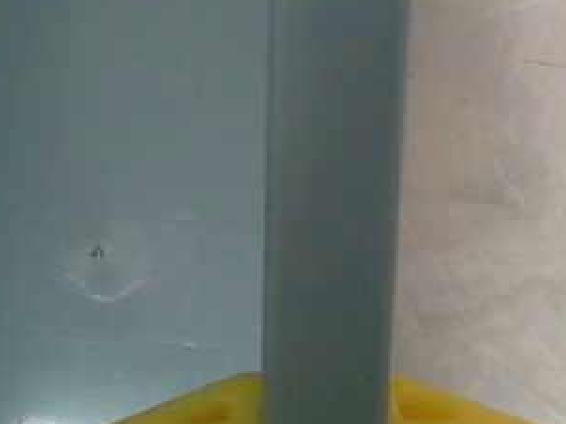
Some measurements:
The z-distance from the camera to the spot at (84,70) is 0.168 metres.
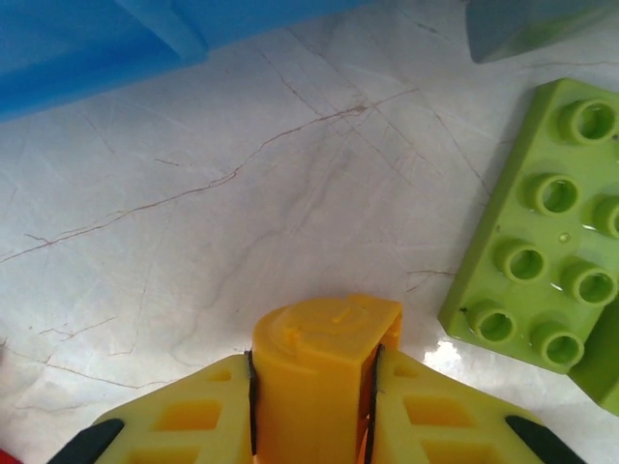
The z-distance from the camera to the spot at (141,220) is 0.105 metres.
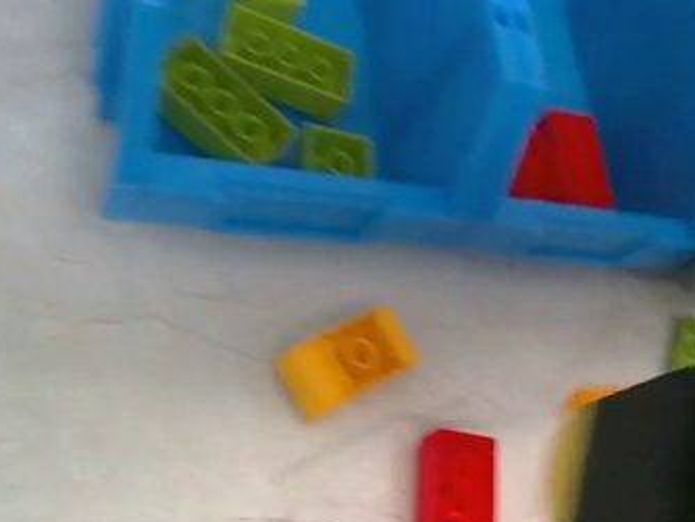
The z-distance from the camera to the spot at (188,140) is 0.392 metres.
